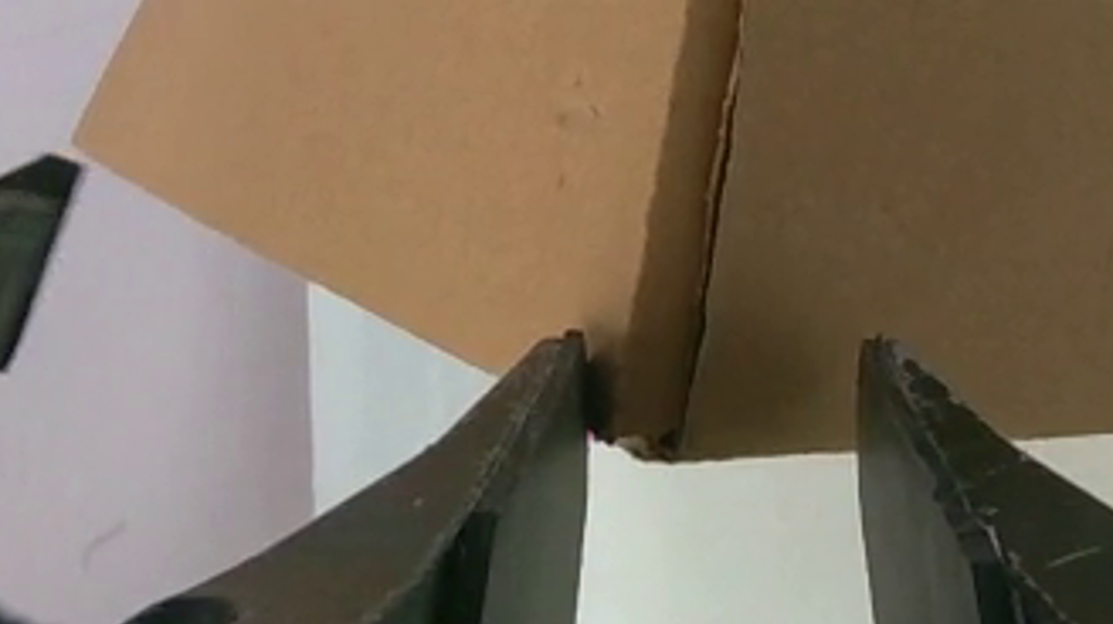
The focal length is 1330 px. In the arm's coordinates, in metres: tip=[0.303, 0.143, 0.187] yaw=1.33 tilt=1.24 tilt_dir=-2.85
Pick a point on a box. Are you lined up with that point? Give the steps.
Box: at (995, 188)
Going straight down, the gripper lands at: (812, 359)
Gap right in the picture ≈ 0.003 m
Gap up in the picture ≈ 0.021 m
Picture right, in the arm's axes = (cos(yaw), sin(yaw)) = (cos(1.33), sin(1.33)) = (0.238, 0.971)
Picture up, in the arm's axes = (-sin(yaw), cos(yaw)) = (-0.971, 0.238)
Move = gap right × picture right + gap up × picture up = 0.003 × (0.238, 0.971) + 0.021 × (-0.971, 0.238) = (-0.020, 0.008) m
Target = tip + move = (0.303, 0.143) + (-0.020, 0.008) = (0.283, 0.151) m
Distance to move = √((-0.020)² + 0.008²) = 0.022 m
Lined up (within 0.02 m)? 0.022 ≥ 0.02, so no
